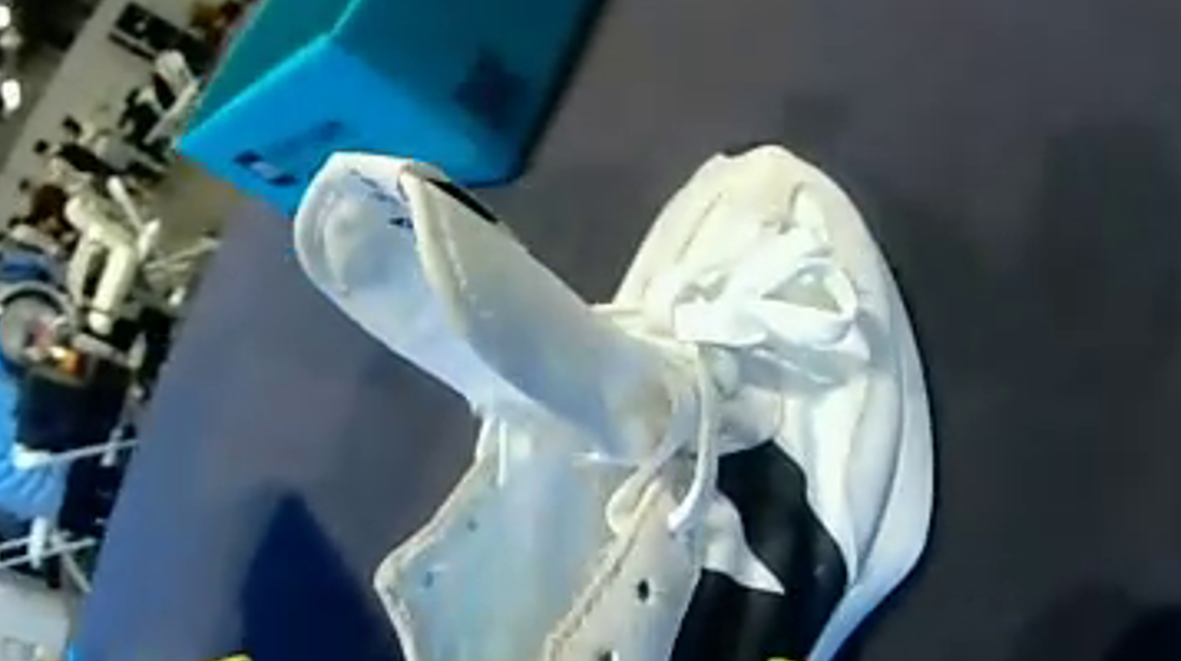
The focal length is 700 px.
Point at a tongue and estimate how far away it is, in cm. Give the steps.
Position in the image: (395, 242)
Edge pixels: (316, 181), (649, 448)
Size in pixels = sqrt((649 - 316)^2 + (448 - 181)^2) = 427 px
Actual size: about 8.9 cm
Depth = focal length * actual size / size in pixels = 700 * 8.9 / 427 = 14.6 cm
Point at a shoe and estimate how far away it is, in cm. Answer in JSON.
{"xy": [689, 500], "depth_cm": 14.3}
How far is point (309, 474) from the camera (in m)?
0.452
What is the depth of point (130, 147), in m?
5.231
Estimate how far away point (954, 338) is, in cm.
19.6
